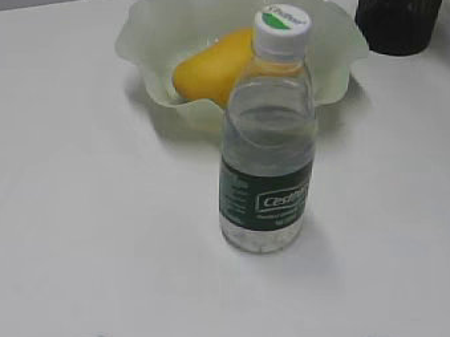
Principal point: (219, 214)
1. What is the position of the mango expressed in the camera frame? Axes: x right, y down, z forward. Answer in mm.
-10, -112, 533
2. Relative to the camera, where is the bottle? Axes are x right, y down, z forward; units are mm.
30, -56, 377
